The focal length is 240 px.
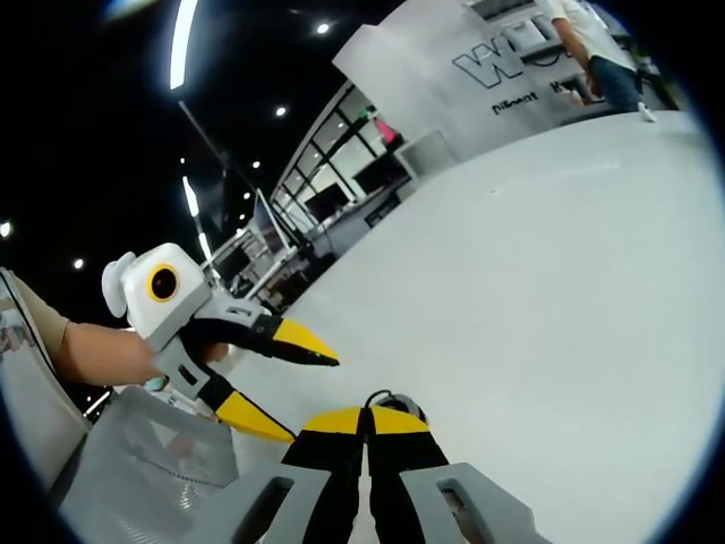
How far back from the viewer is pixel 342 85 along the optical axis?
2.32 m

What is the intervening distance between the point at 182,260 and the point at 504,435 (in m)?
0.24

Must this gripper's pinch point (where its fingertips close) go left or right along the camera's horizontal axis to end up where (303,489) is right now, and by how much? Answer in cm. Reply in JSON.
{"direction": "left", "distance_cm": 2.0}

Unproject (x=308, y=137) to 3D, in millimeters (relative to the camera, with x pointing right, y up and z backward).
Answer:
(-919, 2432, -3262)

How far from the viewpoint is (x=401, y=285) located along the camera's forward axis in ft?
1.09

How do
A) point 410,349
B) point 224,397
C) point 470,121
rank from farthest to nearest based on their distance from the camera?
point 470,121 > point 410,349 > point 224,397

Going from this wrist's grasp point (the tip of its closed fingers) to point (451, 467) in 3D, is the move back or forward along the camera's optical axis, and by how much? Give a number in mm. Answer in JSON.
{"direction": "back", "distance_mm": 75}

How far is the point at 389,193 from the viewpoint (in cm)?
209.0

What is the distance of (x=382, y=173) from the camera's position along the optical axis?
9.522 ft

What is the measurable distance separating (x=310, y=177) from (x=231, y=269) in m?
2.28

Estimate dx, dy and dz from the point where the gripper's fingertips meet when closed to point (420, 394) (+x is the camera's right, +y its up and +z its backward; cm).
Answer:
(3.7, -1.8, -3.6)

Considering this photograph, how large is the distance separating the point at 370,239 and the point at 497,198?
1.324 feet

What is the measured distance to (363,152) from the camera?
10.792 ft

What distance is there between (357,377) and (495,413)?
0.14 metres

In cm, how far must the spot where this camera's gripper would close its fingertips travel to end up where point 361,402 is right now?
7.6

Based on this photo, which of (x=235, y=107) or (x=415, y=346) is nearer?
(x=415, y=346)

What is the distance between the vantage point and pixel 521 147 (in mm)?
559

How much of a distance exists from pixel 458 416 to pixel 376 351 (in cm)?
12.3

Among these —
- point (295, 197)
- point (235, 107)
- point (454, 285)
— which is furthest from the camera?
point (295, 197)

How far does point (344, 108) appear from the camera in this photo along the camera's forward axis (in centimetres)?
283.8

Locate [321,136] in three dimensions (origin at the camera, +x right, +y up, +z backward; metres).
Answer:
(-0.743, 2.540, -3.405)

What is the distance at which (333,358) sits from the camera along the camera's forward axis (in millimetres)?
152

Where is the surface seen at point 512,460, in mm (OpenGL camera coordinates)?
(76, -89, -81)

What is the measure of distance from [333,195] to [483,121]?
1.82 meters

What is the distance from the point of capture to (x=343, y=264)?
0.65m

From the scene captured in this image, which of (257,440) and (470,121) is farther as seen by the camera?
(470,121)

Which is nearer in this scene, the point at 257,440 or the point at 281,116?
the point at 257,440
